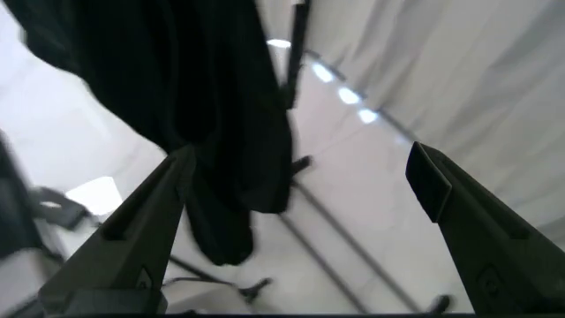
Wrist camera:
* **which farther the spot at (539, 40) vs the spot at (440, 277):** the spot at (440, 277)
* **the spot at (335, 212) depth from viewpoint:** 1144 millimeters
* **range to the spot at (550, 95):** 917 millimeters
